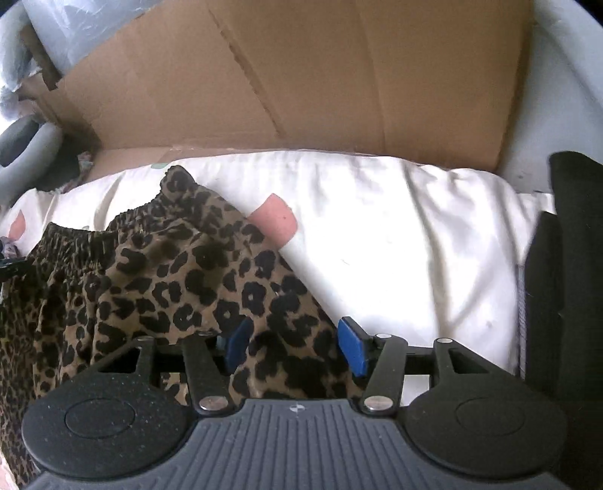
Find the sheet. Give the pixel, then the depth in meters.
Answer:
[415, 234], 0.172 meters

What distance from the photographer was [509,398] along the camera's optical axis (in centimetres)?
5.0

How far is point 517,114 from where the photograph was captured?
0.153m

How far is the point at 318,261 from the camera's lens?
19.1 cm

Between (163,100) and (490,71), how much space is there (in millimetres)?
356

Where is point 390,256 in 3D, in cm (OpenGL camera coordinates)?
(5.7, 0.0, -17.3)

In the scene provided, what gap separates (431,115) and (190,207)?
214 mm

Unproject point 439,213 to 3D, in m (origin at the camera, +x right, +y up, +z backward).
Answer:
(0.095, 0.030, -0.174)

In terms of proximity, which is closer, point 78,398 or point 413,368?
point 78,398

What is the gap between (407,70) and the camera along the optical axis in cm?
16.0

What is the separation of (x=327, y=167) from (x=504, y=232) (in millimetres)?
153

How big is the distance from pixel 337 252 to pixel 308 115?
0.139 m

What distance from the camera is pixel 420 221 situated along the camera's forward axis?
0.571 ft

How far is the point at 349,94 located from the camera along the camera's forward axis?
0.661ft

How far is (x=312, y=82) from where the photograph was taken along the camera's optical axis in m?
0.203

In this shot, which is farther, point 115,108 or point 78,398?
point 115,108

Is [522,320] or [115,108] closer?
[522,320]

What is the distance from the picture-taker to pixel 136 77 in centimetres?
26.7
